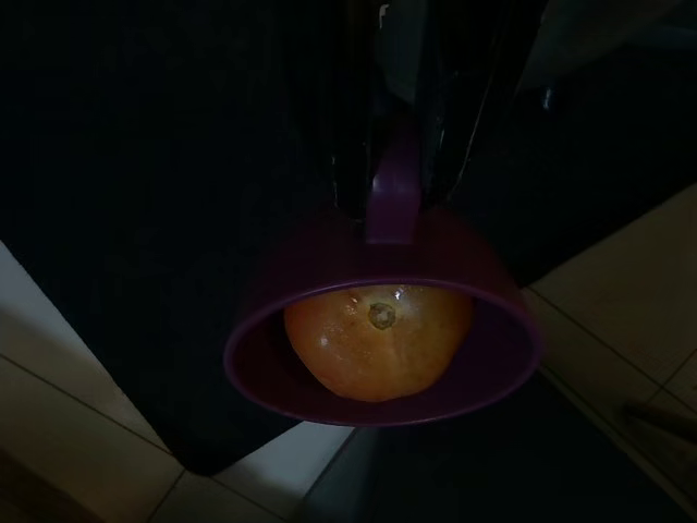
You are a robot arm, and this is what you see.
Estimate the distance between the camera and the spot at <392, 165>.
a. 0.149 meters
b. 0.083 meters
Answer: b
Find the real distance, not the image one, between the spot at <362, 247> and the spot at <367, 240>. Give it in metres.
Answer: 0.002 meters
Say the depth of the spot at <362, 247>.
a. 0.024 meters
b. 0.095 meters
c. 0.186 meters
d. 0.048 meters
Answer: b
What is the distance between the camera and the spot at <527, 367>?
a. 0.210 meters
b. 0.133 meters
c. 0.085 meters
Answer: b
Next, the distance between the spot at <527, 367> and the spot at <407, 129>.
a. 0.086 meters
b. 0.041 meters
c. 0.020 meters
Answer: a
Tell me the distance between the camera and the spot at <378, 168>.
a. 0.083 meters
b. 0.039 meters
Answer: a
Give me the depth of the spot at <367, 240>.
a. 0.192 meters
b. 0.095 meters
c. 0.388 meters
d. 0.783 meters
Answer: b
Where along the depth axis is the spot at <367, 267>, counting from the camera?
a. 0.030 meters
b. 0.018 meters
c. 0.052 meters
d. 0.090 meters
Answer: d
